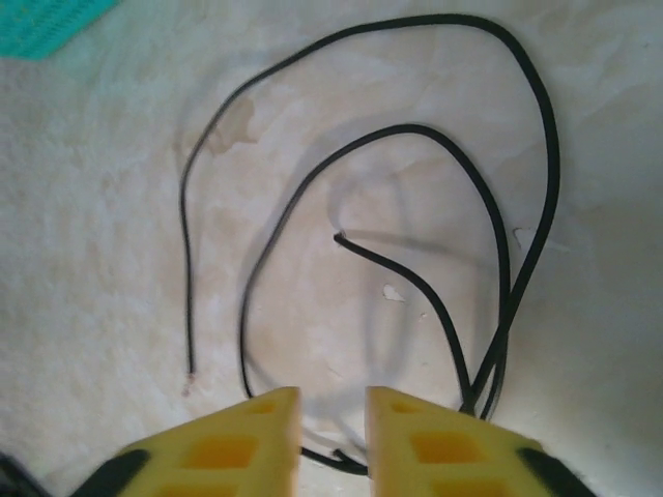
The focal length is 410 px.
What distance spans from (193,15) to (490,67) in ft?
0.631

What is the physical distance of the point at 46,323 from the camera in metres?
0.372

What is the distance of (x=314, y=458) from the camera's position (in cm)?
17.1

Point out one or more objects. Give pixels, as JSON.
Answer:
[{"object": "black cable", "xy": [415, 127]}]

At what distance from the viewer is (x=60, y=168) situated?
0.366m

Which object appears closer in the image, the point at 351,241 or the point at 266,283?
the point at 351,241

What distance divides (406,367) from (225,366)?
4.15 inches

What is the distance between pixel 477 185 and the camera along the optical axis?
13.4cm

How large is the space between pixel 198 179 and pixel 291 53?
8.8cm

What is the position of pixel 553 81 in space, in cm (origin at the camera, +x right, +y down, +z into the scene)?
(6.7, -5.2, 12.2)

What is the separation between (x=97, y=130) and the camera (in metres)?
0.319

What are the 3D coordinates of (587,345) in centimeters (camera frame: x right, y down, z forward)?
(7.2, 2.6, 11.4)

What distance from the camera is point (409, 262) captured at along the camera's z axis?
14.9 cm

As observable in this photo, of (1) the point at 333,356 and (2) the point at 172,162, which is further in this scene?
(2) the point at 172,162

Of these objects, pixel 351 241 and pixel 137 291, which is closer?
pixel 351 241

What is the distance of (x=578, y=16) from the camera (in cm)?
11.9

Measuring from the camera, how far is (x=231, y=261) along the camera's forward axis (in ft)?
0.694

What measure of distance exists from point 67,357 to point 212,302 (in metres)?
0.205
